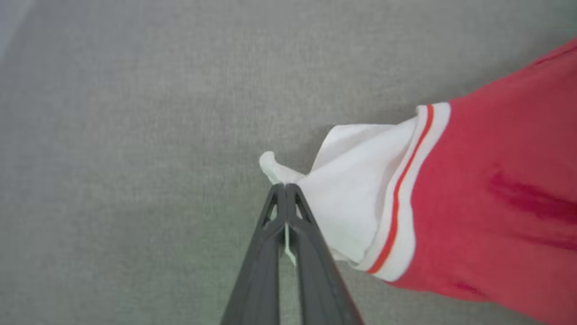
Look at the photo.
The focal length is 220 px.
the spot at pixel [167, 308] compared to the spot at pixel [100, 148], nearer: The spot at pixel [167, 308].
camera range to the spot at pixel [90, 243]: 150 millimeters.
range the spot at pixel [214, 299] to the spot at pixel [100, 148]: 145 millimeters.
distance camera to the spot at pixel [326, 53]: 183 millimeters.
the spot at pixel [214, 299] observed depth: 138 millimeters.
